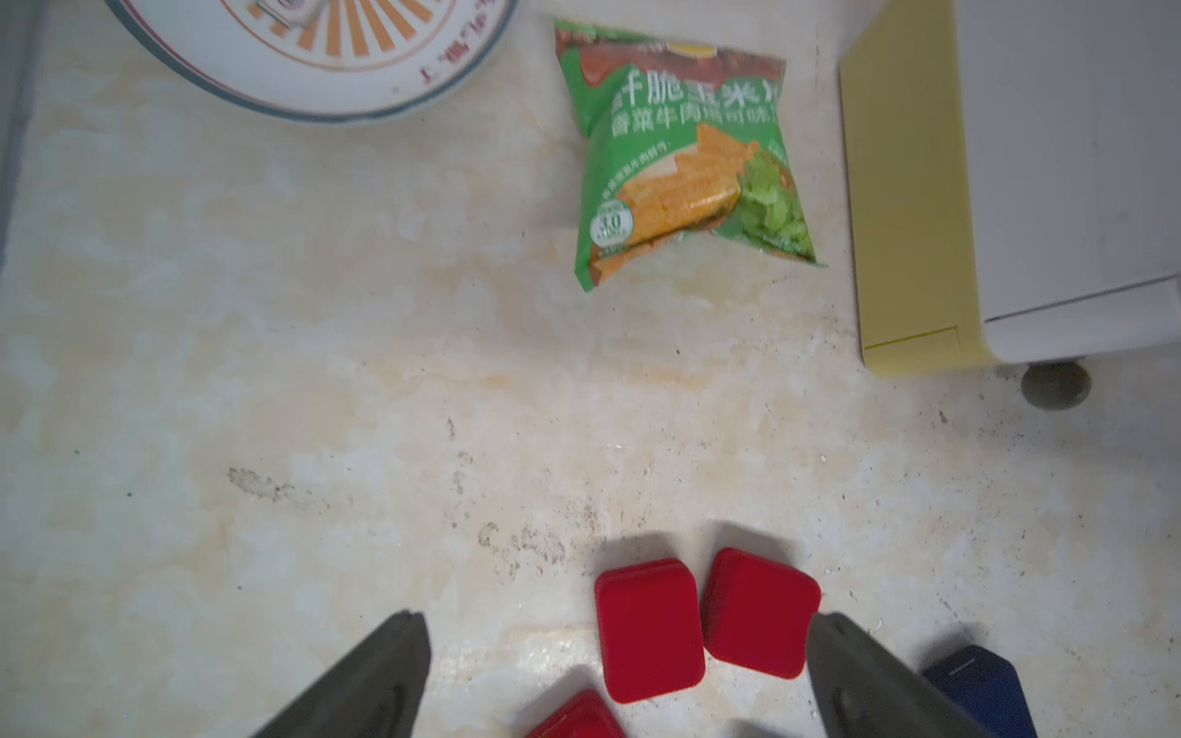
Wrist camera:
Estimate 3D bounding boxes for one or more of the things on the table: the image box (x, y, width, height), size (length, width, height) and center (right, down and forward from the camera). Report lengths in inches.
1. green snack bag: [555, 20, 261, 272], [5.0, 4.4, 2.3], [1.7, -4.1, 8.6] in

